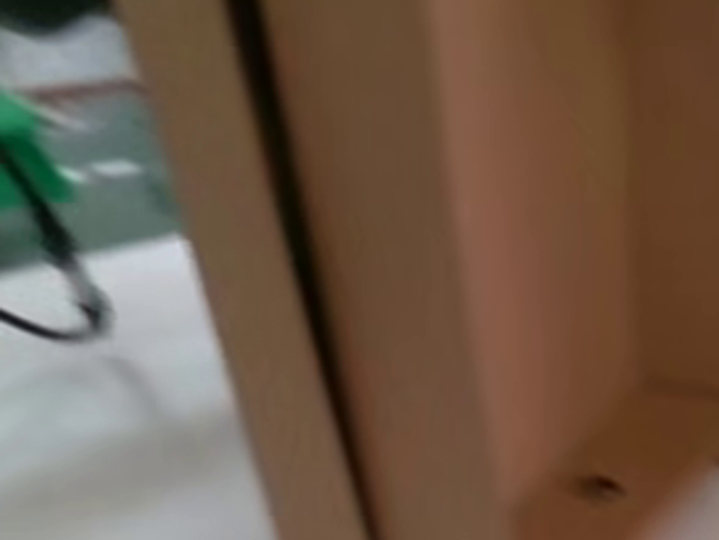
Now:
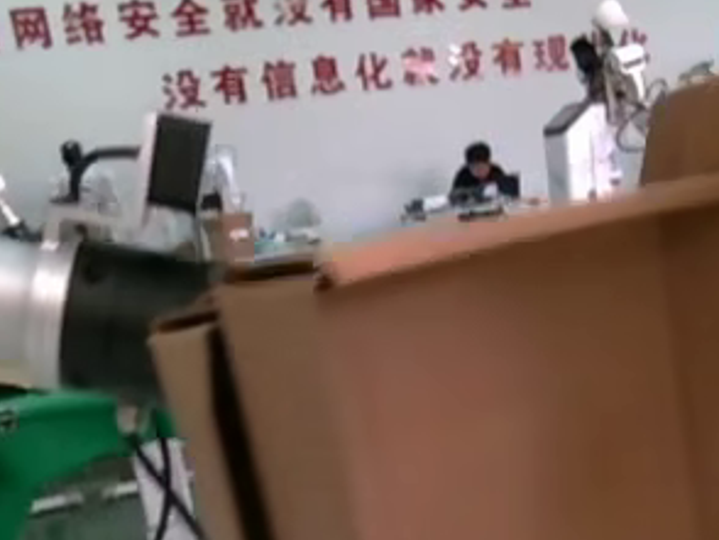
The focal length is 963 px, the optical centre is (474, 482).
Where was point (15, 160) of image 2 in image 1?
out of view
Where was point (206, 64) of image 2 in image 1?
out of view
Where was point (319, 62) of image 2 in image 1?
out of view
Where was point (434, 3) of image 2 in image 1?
out of view
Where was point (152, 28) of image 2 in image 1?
out of view
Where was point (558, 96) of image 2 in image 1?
out of view
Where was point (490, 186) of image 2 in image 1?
out of view
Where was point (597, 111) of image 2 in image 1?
out of view
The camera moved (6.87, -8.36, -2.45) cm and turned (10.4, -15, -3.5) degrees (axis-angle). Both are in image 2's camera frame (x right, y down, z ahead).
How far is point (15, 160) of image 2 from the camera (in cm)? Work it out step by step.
Match in image 1: out of view, so can't triangulate
Estimated depth ≈ 539.9 cm
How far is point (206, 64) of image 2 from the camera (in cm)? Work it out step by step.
Match in image 1: out of view, so can't triangulate
Estimated depth ≈ 537.9 cm
